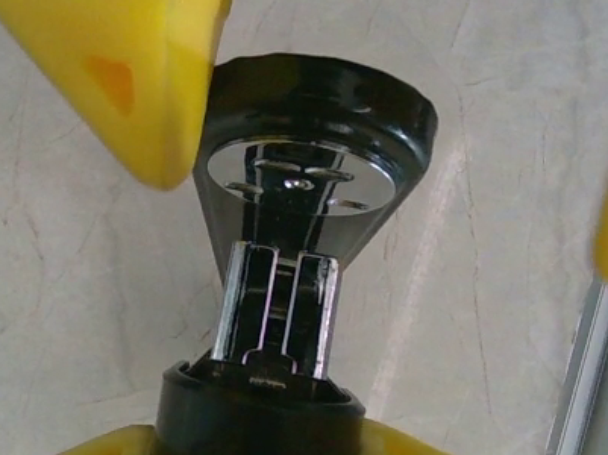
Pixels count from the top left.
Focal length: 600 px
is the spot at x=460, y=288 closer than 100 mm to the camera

No

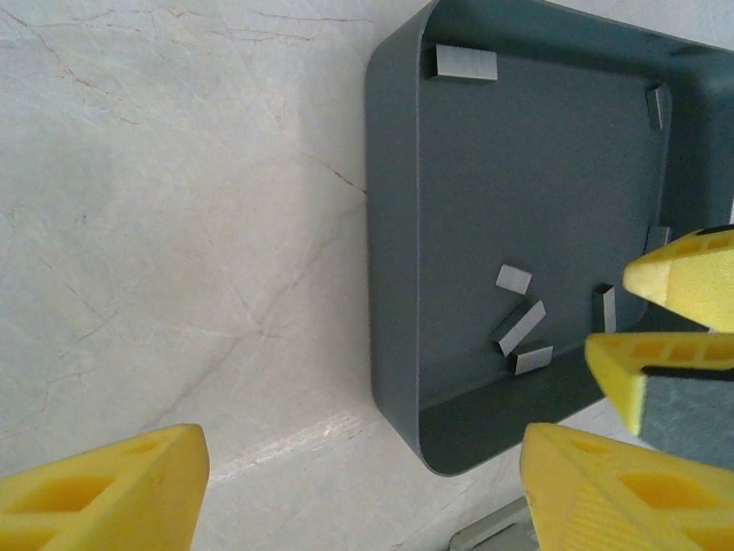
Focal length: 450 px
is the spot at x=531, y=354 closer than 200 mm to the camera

No

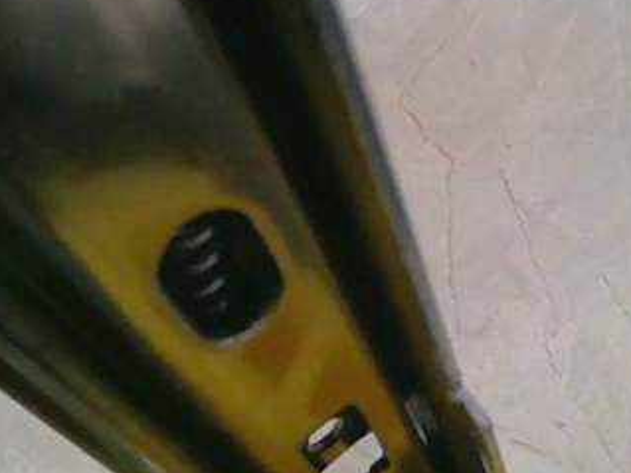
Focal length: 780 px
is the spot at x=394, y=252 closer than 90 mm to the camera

Yes

